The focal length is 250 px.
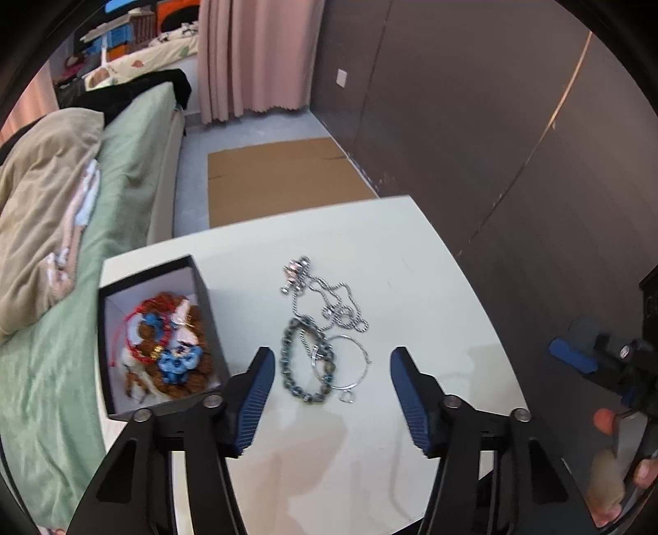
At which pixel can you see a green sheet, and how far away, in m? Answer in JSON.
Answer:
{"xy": [131, 164], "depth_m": 0.371}

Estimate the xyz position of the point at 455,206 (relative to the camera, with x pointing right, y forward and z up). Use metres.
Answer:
(0.362, 0.653, 0.232)

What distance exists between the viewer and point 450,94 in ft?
1.65

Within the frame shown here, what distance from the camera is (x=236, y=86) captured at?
3.363 feet

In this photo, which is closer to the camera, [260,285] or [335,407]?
[335,407]

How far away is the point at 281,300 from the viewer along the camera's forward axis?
24.5 cm

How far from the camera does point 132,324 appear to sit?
180 mm

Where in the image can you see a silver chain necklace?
[329, 300]

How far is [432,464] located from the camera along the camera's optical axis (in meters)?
0.18

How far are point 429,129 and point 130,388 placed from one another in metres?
0.89

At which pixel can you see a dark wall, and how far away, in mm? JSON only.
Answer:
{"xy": [493, 123], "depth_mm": 427}

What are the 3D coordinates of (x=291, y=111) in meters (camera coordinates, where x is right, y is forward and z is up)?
(-0.270, 1.403, 1.178)

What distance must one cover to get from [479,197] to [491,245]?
132mm

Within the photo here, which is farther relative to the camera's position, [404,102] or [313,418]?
[404,102]

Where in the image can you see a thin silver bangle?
(349,361)

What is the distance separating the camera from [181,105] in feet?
2.82

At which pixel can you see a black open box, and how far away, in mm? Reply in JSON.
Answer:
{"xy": [161, 338], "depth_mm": 185}

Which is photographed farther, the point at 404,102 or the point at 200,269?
the point at 404,102

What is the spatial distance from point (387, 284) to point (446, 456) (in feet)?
0.74

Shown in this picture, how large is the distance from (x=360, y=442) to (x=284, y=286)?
0.17 m

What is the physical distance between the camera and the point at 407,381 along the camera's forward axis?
90mm

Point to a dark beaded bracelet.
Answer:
[302,361]

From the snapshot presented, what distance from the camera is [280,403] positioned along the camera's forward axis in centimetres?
19.6
